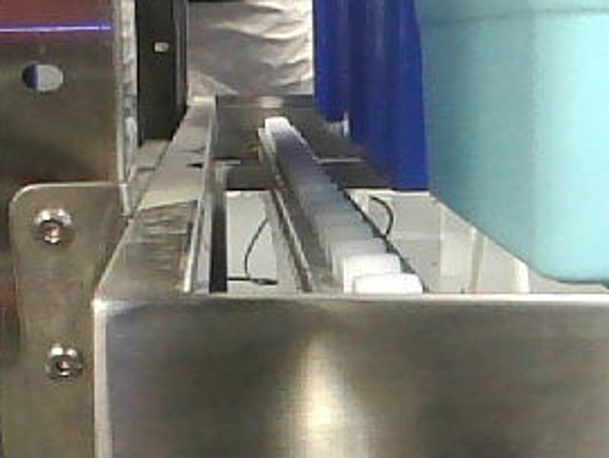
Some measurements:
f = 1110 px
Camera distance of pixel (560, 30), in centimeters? 33.9 cm.
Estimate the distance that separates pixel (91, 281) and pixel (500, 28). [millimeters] 161 mm.
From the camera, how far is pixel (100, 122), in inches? 13.7 in.
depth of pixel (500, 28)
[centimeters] 38.6 cm.
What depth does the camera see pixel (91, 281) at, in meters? 0.362 m.
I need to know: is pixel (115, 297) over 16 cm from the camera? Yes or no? Yes.
